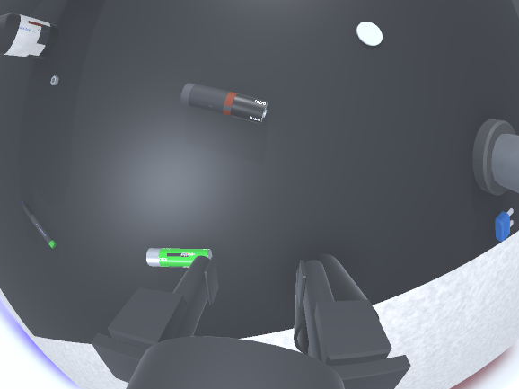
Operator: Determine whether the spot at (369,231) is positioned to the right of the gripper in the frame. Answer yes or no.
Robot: yes
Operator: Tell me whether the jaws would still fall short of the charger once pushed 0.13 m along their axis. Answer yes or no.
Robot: no
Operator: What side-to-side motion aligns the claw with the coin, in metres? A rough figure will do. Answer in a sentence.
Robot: The arm's lateral step to align the jaws with the coin is 0.09 m right.
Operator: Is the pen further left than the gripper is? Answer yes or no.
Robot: yes
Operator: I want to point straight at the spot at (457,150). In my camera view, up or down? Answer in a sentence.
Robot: To point straight at the spot at (457,150), the robot's hand shifts in its camera picture up.
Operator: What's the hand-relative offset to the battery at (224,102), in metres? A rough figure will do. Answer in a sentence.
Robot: Seen from the gripper's frame, the fingertips reach the battery at (224,102) by moving 0.03 m left, 0.10 m up and 0.06 m forward.
